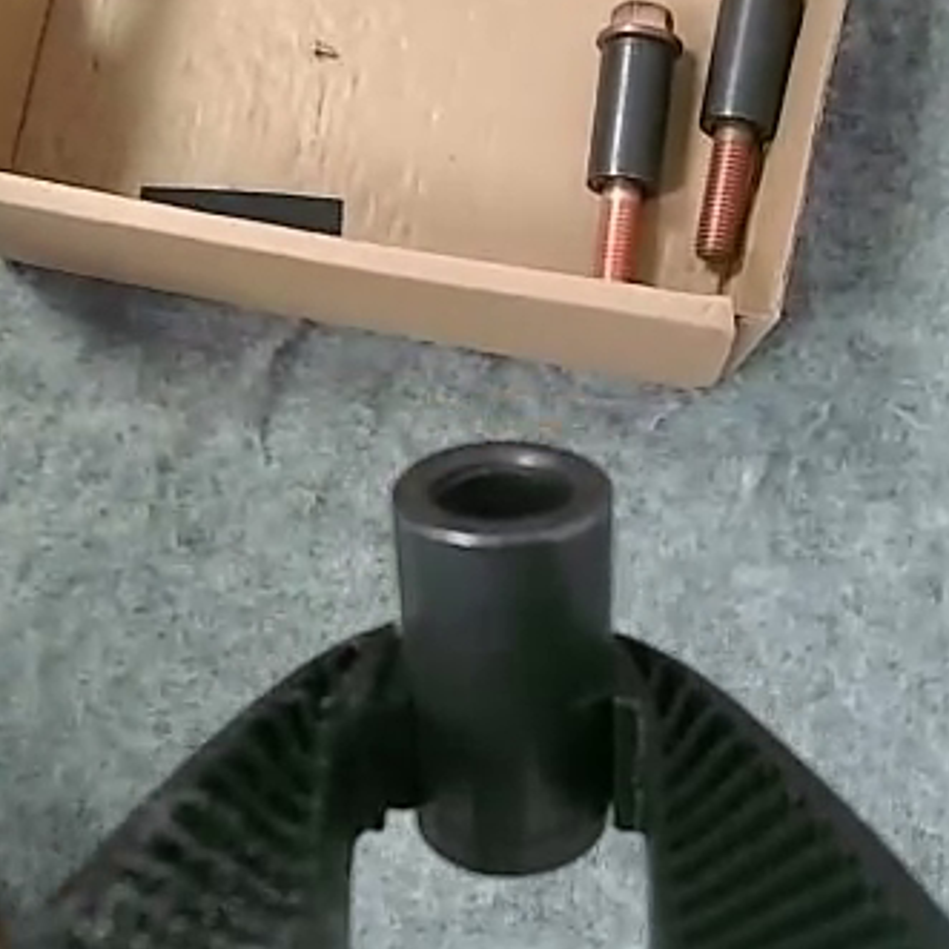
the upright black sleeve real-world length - 4 centimeters.
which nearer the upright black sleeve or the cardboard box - The upright black sleeve.
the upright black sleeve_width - 2 centimeters.
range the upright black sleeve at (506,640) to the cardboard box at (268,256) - 16 centimeters.
